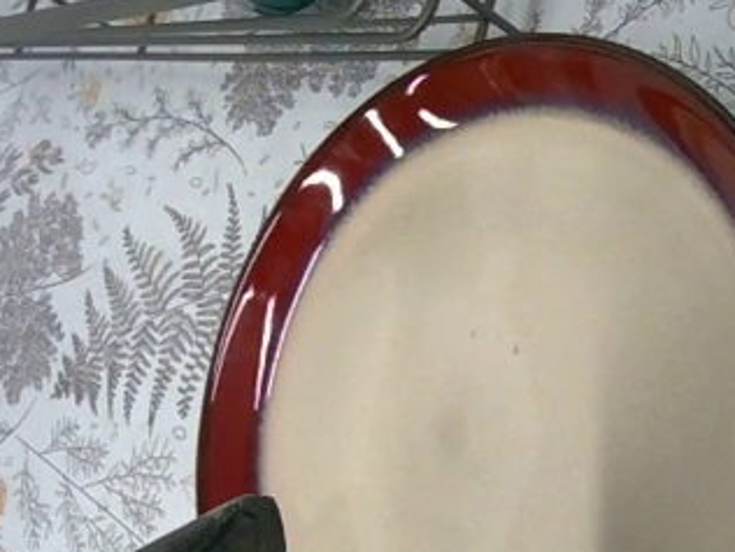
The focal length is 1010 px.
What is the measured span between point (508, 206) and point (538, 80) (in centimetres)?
3.3

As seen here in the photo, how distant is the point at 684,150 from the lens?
0.231 metres

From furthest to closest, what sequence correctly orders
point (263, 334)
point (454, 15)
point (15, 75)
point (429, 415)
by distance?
point (15, 75)
point (454, 15)
point (263, 334)
point (429, 415)

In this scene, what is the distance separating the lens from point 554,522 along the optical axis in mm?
238

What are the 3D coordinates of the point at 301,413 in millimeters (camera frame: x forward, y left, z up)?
(311, 19, -42)

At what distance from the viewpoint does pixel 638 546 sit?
219 millimetres

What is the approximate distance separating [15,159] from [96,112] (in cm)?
7.3

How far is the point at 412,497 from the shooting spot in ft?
0.892

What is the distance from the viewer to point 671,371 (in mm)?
225

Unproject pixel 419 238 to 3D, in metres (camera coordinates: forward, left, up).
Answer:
(0.292, -0.016, 0.010)

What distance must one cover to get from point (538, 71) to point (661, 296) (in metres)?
0.071

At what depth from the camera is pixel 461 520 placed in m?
0.258

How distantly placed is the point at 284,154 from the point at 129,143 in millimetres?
113

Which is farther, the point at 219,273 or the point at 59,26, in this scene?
the point at 219,273

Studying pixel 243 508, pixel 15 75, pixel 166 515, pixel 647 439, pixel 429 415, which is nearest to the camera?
pixel 243 508

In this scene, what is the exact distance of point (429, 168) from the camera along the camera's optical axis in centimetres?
29.6

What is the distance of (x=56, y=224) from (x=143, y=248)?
0.077m

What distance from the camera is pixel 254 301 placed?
328mm

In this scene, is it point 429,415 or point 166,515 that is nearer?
point 429,415

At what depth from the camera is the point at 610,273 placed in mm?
243

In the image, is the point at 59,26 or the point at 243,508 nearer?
the point at 243,508

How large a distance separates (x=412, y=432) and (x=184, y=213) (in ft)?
0.727

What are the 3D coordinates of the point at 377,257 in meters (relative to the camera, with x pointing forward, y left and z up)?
(0.303, -0.004, 0.005)
